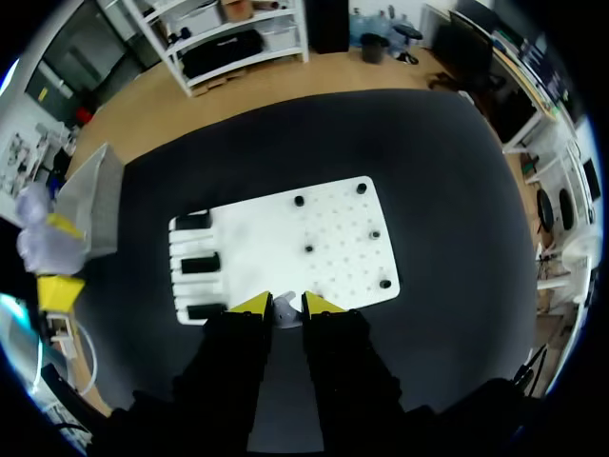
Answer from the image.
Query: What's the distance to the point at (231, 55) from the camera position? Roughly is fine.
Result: Its depth is about 49 inches.
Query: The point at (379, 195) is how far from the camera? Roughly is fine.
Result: Looks like 10 inches.
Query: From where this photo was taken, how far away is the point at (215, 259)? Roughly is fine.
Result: Maybe 9 inches.
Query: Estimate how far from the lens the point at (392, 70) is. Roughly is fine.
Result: 51 inches or so.
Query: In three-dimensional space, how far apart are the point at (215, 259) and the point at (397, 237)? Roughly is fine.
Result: ~9 inches
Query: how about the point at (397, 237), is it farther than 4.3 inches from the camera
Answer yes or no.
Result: Yes.
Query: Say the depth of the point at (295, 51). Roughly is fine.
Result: Its depth is about 51 inches.
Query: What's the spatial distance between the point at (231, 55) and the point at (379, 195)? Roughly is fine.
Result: Just about 73 inches.
